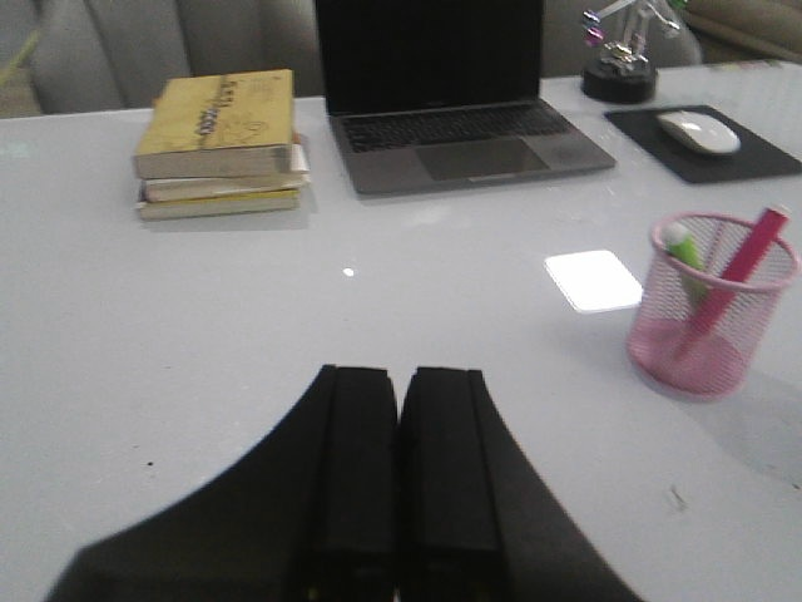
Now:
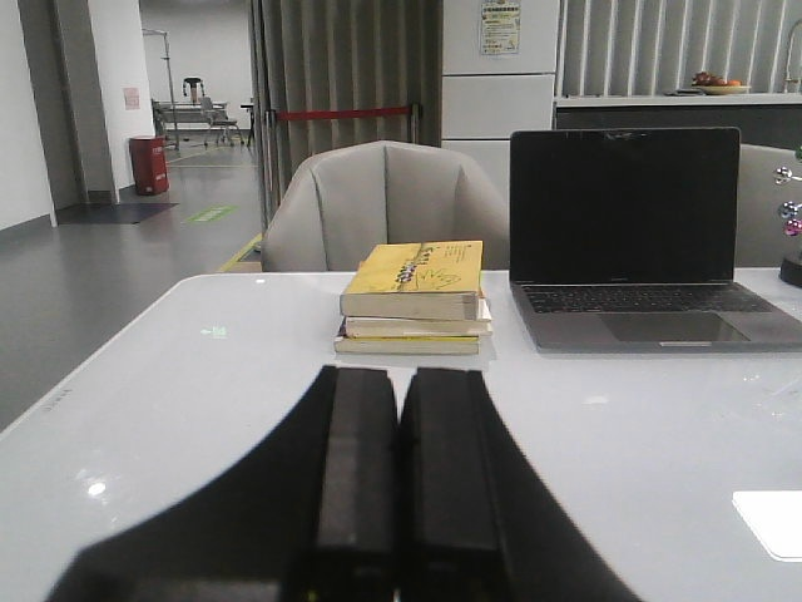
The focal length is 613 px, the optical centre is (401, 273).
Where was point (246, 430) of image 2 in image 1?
[44, 332]
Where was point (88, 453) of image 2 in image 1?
out of view
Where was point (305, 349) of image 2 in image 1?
[102, 218]
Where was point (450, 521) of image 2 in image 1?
on the gripper
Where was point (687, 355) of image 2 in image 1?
[495, 189]
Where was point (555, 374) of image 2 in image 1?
[375, 223]
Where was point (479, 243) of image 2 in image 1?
[287, 74]
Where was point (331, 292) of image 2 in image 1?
[125, 139]
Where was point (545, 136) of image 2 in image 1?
out of view
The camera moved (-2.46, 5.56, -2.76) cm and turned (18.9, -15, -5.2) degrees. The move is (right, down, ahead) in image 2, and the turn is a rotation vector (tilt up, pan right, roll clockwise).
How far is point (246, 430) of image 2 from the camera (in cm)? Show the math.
Match in image 1: (44, 332)
Lens distortion: small
Without the rotation = (44, 332) rotated by (-18.9, 15, 5.2) degrees = (204, 506)
Parallax in y = 506 - 430 = 76 px
Pixels from centre = 506 - 273 = 233 px
Depth = (focal length · move down - pixels from centre · move ahead) / parallax = (613 · 5.56 - 233 · (-2.76)) / 76 = (3408.28 - (-643.08)) / 76 = 4051.36 / 76 = 53.3 cm
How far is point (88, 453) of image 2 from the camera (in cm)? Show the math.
Match in image 1: out of view, so can't triangulate
Estimated depth ≈ 50.1 cm
